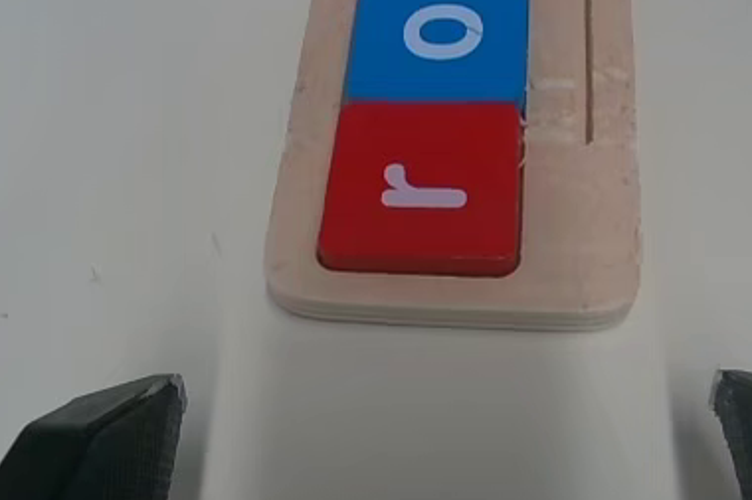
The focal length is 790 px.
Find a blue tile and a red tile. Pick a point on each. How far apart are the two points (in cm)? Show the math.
Blue tile: at (464, 20), depth ≈ 14.0 cm
Red tile: at (424, 176), depth ≈ 12.7 cm
Offset in the image plane ≈ 3.2 cm
Depth offset = 14.0 - 12.7 = 1.3 cm
Distance = sqrt(offset in the image plane^2 + depth offset^2) = sqrt(3.2^2 + 1.3^2) = 3.5 cm
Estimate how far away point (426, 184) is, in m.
0.13
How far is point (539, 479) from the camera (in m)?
0.11
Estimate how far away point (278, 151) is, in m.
0.14
